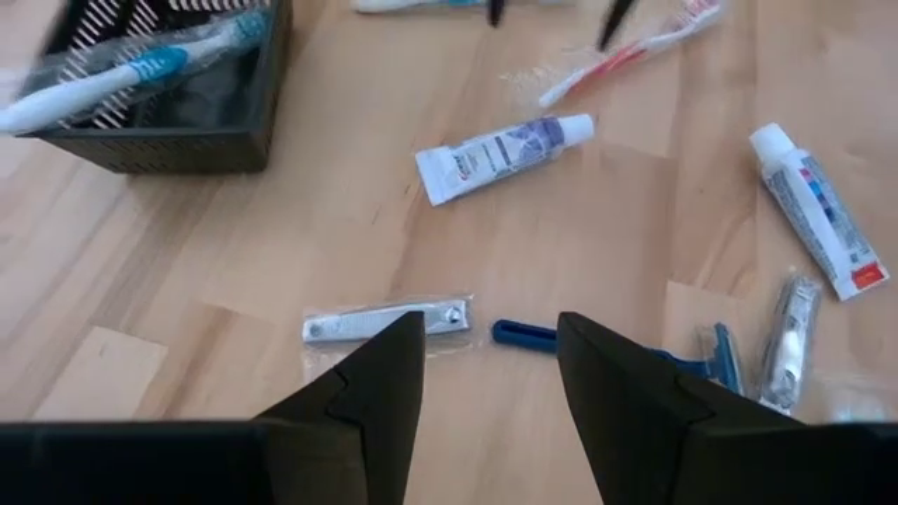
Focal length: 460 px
Gripper needs to face the toothbrush at pixel <48, 105>. What's the shift across and up/down? Use centimeters. 19.3 to the left, 5.0 up
Gripper needs to face the white-and-purple toothpaste tube at pixel <796, 181>. What's the shift across and up/down? Use centimeters. 17.5 to the right, 1.0 up
How far in front of the tool tip does the toothbrush at pixel <48, 105> sit along the tool axis, ignoring sideways offset? Use centimeters. Number only. 11.7
Depth of the white-and-purple toothpaste tube at pixel <796, 181> from the viewer? Use centimeters. Number only. 24.3
